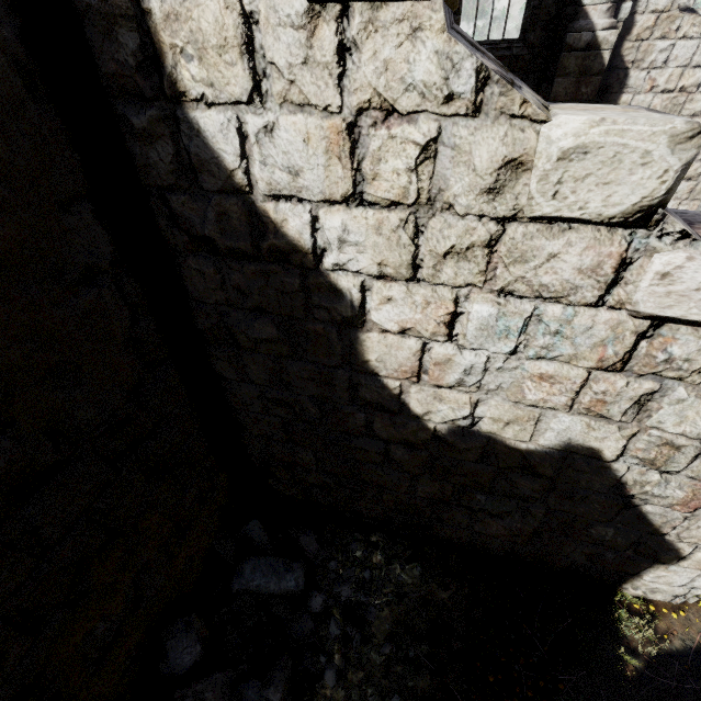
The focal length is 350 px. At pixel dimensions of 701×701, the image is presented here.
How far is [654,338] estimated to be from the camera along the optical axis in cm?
218

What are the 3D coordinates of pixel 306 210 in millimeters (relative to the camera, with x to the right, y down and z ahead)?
(-277, -895, 2234)

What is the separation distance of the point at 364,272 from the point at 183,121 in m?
1.40

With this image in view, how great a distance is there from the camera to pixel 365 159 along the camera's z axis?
1951 millimetres

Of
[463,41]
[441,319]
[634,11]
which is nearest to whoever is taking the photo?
[463,41]

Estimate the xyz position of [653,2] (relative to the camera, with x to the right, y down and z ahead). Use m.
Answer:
(6.57, -7.54, 7.60)

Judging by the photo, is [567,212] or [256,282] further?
[256,282]

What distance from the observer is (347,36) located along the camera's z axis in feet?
5.35

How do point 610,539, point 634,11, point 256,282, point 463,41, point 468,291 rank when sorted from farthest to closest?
point 634,11 > point 610,539 > point 256,282 > point 468,291 > point 463,41

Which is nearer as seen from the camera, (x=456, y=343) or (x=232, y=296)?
(x=456, y=343)

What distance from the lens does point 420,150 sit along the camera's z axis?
1854mm

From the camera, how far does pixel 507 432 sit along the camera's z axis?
3.07m

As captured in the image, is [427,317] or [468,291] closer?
[468,291]

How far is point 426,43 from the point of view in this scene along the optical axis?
62.0 inches

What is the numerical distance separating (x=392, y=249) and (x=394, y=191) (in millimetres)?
355

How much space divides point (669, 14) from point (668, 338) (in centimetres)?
1037

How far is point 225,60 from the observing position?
1823 millimetres

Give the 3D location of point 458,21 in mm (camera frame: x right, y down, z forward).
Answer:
(2703, -8261, 8805)

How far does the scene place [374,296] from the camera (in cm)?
252

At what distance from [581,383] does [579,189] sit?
1404 mm

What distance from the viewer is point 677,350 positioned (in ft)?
7.18

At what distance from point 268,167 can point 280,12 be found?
2.28 feet

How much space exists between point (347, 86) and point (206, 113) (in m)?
0.85
